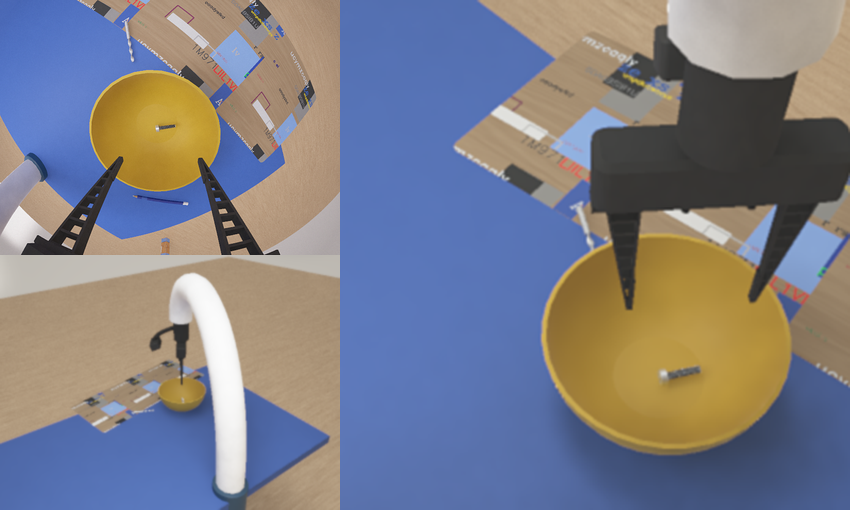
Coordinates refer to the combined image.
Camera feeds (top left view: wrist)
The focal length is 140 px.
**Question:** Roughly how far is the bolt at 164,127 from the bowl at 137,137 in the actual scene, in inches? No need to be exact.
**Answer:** 2 inches

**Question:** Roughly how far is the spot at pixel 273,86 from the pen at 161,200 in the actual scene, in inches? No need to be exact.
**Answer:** 13 inches

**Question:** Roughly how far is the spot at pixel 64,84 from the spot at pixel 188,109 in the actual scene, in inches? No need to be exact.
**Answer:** 9 inches

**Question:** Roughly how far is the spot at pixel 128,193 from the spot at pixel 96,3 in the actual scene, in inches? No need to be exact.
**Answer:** 15 inches

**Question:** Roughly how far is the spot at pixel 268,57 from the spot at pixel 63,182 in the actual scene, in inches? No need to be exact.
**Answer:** 21 inches

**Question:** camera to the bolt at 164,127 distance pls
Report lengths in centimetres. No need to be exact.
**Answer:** 22 centimetres

